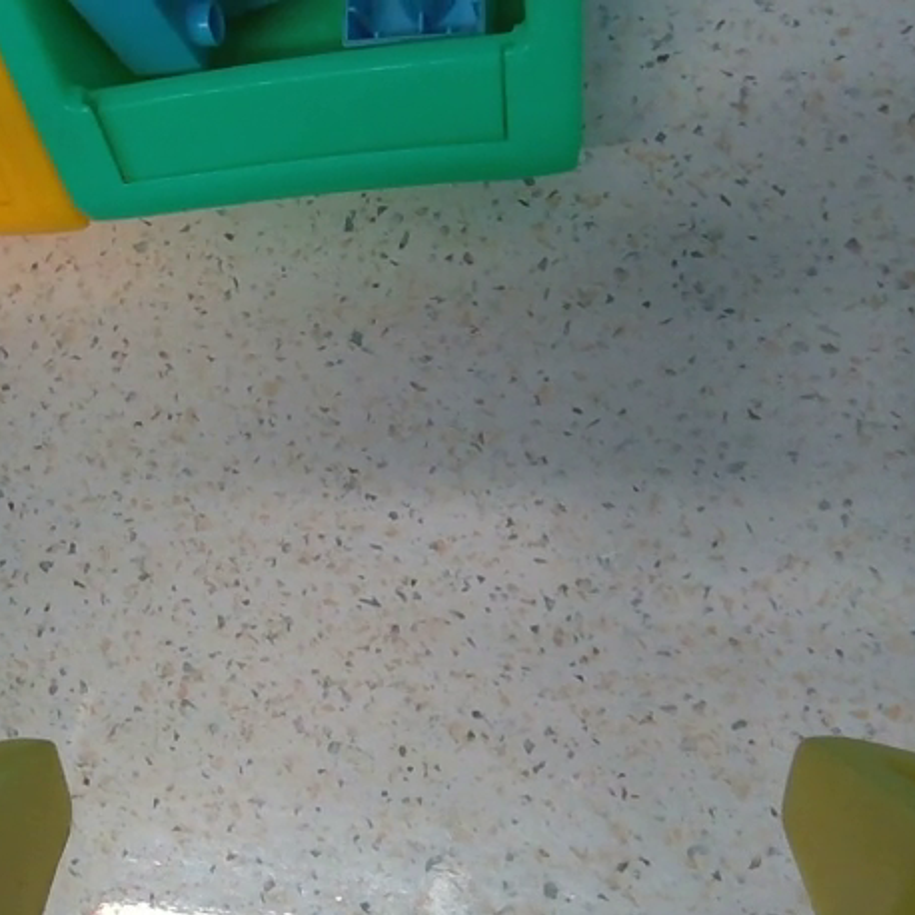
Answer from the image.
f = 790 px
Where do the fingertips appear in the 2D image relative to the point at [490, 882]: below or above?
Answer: above
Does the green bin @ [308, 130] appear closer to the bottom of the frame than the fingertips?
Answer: no
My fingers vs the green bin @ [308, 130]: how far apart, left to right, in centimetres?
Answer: left by 2.5
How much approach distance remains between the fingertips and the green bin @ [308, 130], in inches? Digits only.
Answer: 4.7
